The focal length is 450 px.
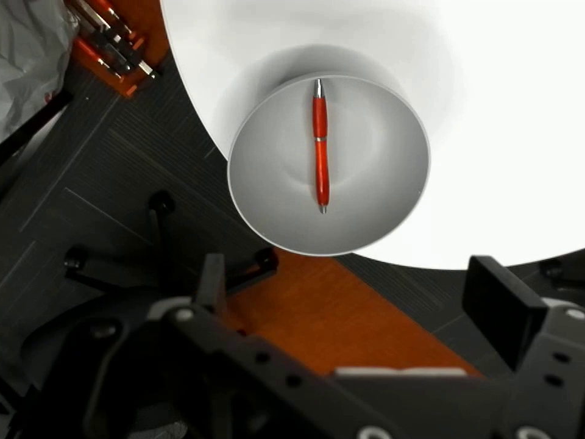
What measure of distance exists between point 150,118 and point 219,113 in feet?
2.740

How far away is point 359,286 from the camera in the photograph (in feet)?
4.850

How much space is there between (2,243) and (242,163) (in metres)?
1.315

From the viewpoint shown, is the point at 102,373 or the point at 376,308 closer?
the point at 102,373

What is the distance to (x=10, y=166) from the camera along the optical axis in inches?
47.81

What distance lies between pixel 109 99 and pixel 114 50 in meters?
0.134

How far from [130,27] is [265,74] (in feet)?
2.628

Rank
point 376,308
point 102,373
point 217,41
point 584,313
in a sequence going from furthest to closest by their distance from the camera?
point 376,308
point 217,41
point 584,313
point 102,373

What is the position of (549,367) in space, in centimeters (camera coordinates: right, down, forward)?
(5.1, 2.9, 9.3)

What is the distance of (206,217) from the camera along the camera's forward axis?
133.5 centimetres

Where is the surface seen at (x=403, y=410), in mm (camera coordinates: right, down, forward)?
(21, 36, 87)

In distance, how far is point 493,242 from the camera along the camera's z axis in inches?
20.55

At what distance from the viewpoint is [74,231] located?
52.93 inches

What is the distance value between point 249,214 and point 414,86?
0.626 feet

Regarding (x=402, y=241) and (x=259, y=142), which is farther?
(x=402, y=241)

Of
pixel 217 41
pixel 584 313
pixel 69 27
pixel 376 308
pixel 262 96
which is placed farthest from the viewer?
pixel 376 308

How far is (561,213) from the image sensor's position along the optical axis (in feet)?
1.651

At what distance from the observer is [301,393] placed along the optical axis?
3.21 inches

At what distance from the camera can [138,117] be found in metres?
1.158

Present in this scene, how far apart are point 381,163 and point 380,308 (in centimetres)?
117.1

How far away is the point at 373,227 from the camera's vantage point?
0.433 metres

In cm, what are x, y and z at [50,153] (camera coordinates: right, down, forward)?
(-67.5, -18.4, 120.1)

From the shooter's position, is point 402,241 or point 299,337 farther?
point 299,337
